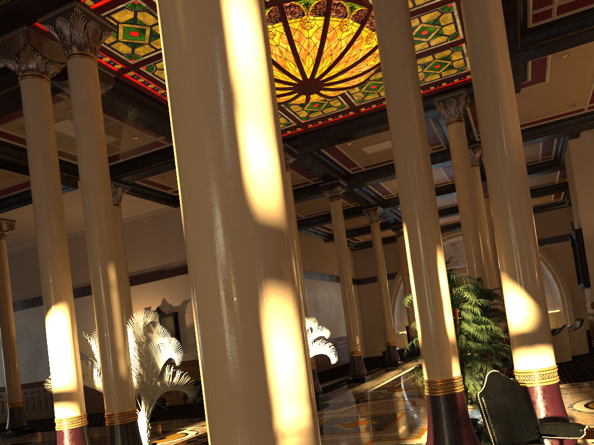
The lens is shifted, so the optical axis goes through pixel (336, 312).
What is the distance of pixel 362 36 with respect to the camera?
25.0ft

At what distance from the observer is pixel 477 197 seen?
1326 centimetres

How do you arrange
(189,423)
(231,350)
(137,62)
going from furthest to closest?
(189,423) → (137,62) → (231,350)

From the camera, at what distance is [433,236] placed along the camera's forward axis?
472 cm

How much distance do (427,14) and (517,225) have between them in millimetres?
5143

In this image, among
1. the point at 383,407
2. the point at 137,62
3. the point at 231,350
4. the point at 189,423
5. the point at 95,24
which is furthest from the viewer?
the point at 189,423

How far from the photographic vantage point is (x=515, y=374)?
4518mm

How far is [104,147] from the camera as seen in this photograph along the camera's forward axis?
20.8 ft

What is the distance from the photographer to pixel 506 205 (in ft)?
14.6

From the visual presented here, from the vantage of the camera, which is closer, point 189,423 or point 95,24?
point 95,24

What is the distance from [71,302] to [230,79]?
5.95m

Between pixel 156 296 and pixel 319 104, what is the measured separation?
881 centimetres

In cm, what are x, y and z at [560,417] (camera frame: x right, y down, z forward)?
(193, 90, 433)

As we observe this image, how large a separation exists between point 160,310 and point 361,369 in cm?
671

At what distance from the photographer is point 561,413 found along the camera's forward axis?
4337 mm

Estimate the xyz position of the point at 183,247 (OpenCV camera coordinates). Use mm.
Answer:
(-4820, -2040, 15780)

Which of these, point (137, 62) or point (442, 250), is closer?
point (442, 250)

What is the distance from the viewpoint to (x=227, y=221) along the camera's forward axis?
1480 mm

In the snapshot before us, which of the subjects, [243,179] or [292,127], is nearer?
[243,179]

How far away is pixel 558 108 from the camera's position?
12.4 meters

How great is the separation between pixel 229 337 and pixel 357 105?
10.2 m

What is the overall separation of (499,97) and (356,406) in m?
6.74

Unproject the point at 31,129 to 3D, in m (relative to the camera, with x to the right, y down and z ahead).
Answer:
(-3.96, -2.35, 6.49)
